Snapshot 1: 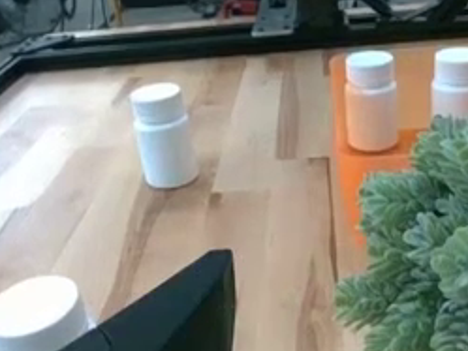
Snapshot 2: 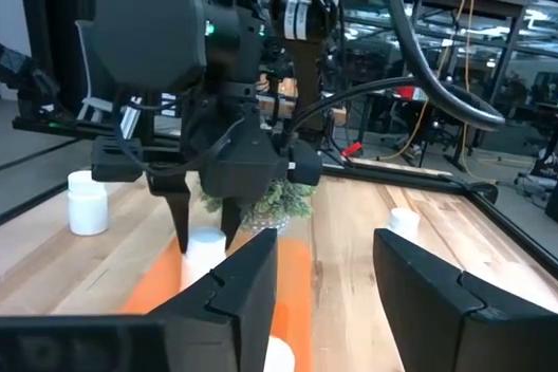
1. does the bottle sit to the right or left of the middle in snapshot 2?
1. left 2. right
1.
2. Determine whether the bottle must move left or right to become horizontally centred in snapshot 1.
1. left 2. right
1.
